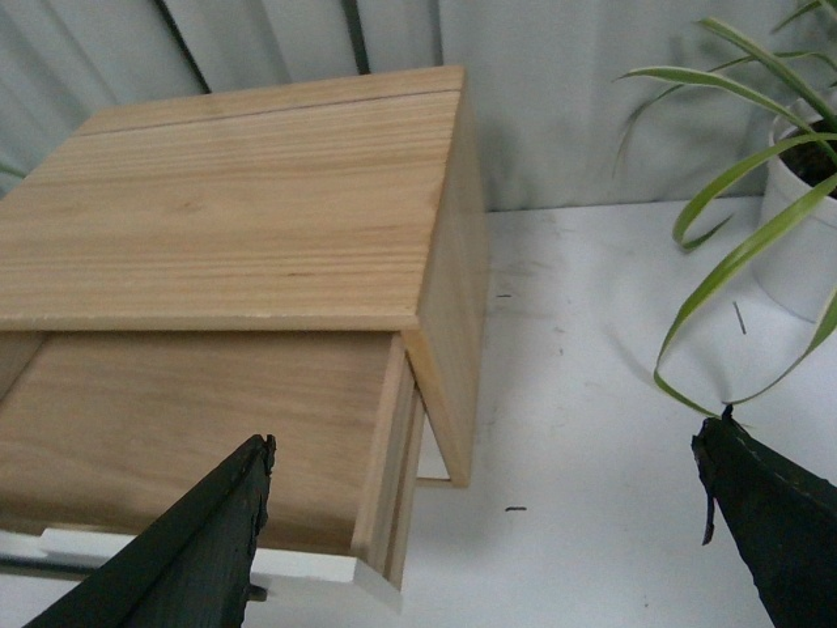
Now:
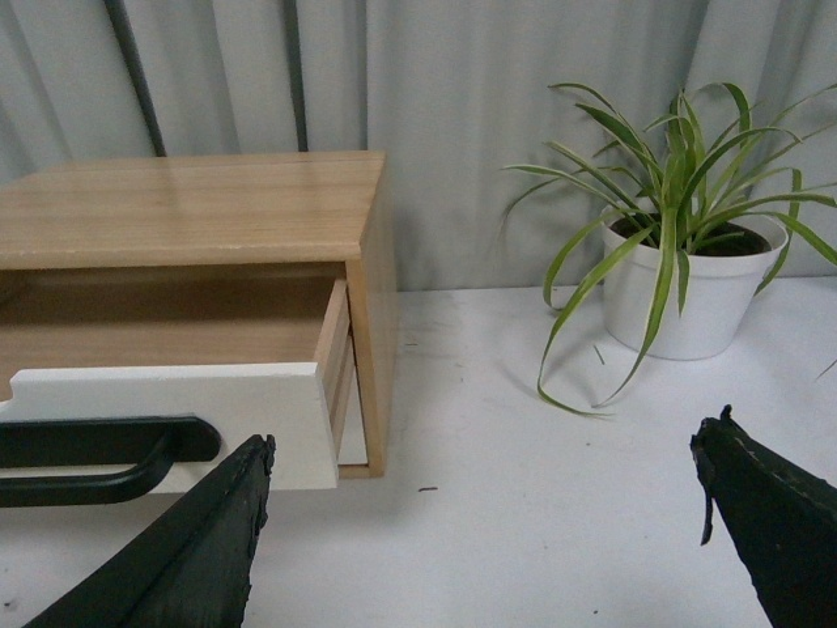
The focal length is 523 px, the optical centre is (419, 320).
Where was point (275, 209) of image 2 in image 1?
[316, 223]
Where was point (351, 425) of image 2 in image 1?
[427, 454]
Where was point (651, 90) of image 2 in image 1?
out of view
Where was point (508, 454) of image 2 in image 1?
[610, 467]
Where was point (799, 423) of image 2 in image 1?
out of view
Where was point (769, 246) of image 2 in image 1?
out of view
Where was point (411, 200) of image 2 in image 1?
[503, 112]
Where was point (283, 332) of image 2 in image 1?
[343, 365]
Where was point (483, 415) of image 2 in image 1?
[584, 407]
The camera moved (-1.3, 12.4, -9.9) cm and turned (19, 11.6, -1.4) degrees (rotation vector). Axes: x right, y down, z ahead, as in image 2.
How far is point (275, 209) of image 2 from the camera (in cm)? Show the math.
Match in image 1: (316, 223)
Lens distortion: small
Without the rotation = (316, 223) rotated by (-19, -11.6, 1.4) degrees = (200, 394)
Shift in y = 394 − 209 = 185 px
Pixels from centre = 394 − 320 = 74 px
Depth = (focal length × move down − pixels from centre × move ahead) / shift = (523 × 12.4 − 74 × (-9.9)) / 185 = (6485.2 − (-732.6)) / 185 = 7217.8 / 185 = 39.0 cm
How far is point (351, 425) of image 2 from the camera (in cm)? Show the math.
Match in image 1: (427, 454)
Lens distortion: small
Without the rotation = (427, 454) rotated by (-19, -11.6, 1.4) degrees = (305, 669)
Shift in y = 669 − 425 = 244 px
Pixels from centre = 669 − 320 = 349 px
Depth = (focal length × move down − pixels from centre × move ahead) / shift = (523 × 12.4 − 349 × (-9.9)) / 244 = (6485.2 − (-3455.1)) / 244 = 9940.3 / 244 = 40.7 cm
